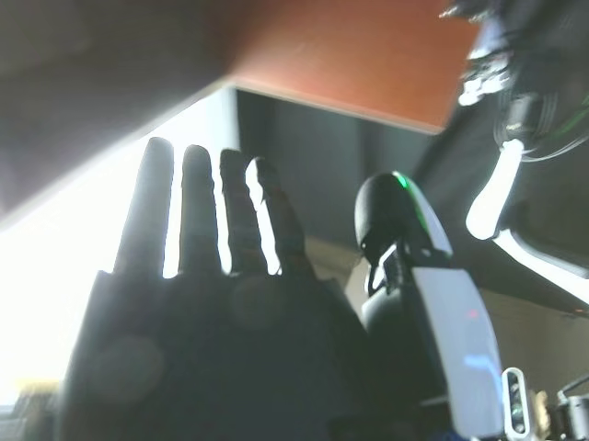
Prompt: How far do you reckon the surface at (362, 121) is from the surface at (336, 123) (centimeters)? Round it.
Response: ~8 cm

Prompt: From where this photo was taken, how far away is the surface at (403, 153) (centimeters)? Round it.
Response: ~96 cm

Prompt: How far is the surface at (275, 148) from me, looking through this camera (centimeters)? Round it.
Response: ~106 cm

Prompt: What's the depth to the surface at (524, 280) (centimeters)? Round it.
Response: ~114 cm

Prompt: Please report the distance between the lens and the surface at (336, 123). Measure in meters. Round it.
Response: ~0.95 m

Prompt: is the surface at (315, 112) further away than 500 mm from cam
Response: yes

